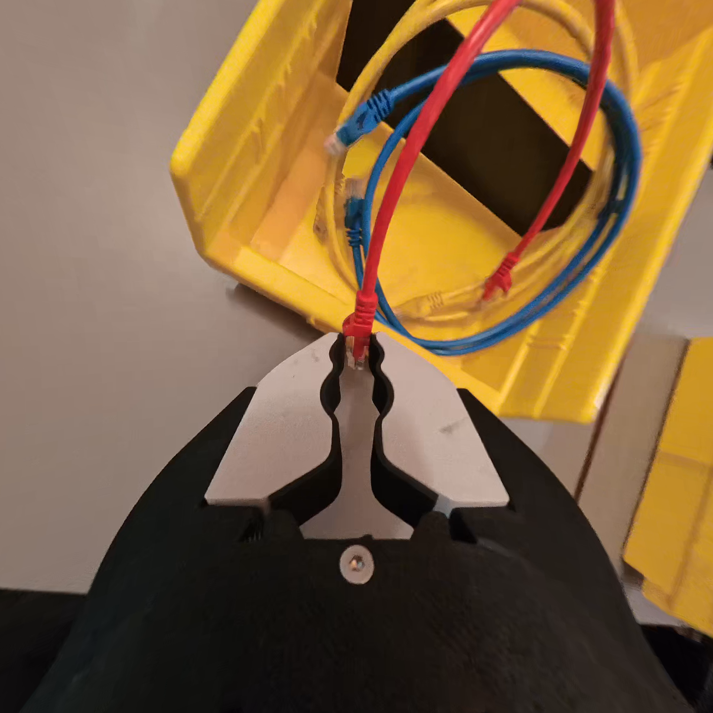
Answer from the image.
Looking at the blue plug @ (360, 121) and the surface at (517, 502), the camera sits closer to the surface at (517, 502).
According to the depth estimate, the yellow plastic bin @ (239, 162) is 0.127 m from the camera.
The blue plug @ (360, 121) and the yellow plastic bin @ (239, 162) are 0.063 m apart.
